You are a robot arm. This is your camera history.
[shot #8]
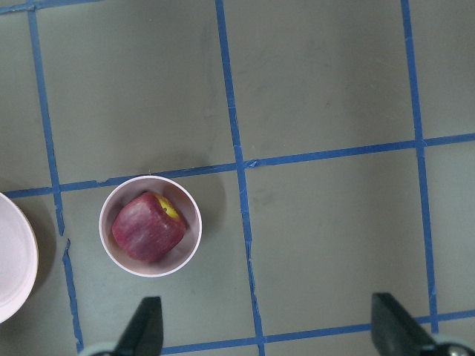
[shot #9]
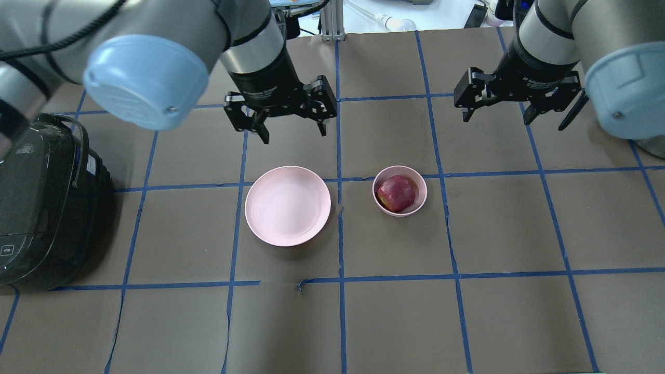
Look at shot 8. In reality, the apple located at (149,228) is 77 mm wide.
